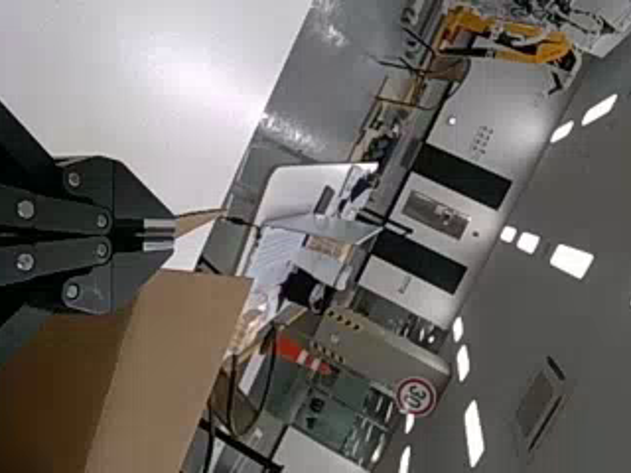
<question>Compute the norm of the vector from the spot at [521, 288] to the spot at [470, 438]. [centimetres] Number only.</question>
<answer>230.0</answer>
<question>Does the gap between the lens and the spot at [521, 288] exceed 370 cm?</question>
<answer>yes</answer>
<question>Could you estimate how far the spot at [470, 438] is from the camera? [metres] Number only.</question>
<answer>5.061</answer>
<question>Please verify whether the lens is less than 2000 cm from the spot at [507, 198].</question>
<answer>yes</answer>
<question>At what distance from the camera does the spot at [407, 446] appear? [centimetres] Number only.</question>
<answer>839.0</answer>
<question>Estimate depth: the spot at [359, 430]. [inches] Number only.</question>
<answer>465.2</answer>
